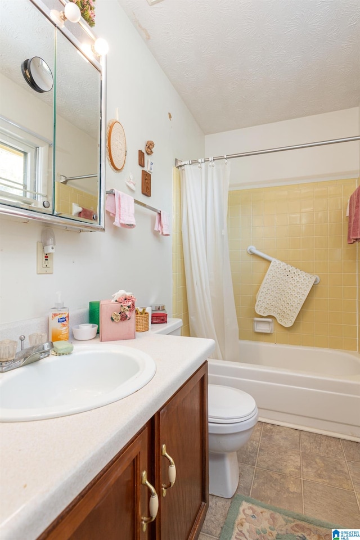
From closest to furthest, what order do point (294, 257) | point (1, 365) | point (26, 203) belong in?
1. point (1, 365)
2. point (26, 203)
3. point (294, 257)

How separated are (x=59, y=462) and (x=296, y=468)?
1555 mm

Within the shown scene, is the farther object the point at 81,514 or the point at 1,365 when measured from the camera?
the point at 1,365

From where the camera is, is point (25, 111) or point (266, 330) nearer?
point (25, 111)

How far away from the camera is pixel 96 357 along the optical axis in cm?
91

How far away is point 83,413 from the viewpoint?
542 mm

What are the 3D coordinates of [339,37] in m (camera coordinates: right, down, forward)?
(1.00, -1.45, 1.68)

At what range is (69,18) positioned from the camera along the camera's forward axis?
1.01m

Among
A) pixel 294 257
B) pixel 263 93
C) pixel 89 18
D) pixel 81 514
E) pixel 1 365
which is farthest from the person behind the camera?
pixel 294 257

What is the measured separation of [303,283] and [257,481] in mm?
1726

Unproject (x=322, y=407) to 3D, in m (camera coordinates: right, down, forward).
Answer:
(0.93, 0.90, 1.75)

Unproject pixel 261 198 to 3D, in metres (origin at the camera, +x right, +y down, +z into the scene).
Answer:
(0.85, -0.74, 2.80)

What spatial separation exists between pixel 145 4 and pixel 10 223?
1.50 metres

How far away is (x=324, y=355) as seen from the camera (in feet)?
8.04

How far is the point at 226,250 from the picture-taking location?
2.17m

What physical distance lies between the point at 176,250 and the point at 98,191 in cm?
111

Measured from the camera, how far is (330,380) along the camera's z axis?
5.69ft

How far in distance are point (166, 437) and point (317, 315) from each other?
229 cm

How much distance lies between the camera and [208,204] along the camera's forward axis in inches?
86.7

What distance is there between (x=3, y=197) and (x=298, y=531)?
167 centimetres

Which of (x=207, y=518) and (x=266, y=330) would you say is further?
(x=266, y=330)

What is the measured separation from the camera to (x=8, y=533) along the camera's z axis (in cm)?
29

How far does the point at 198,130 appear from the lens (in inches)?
108
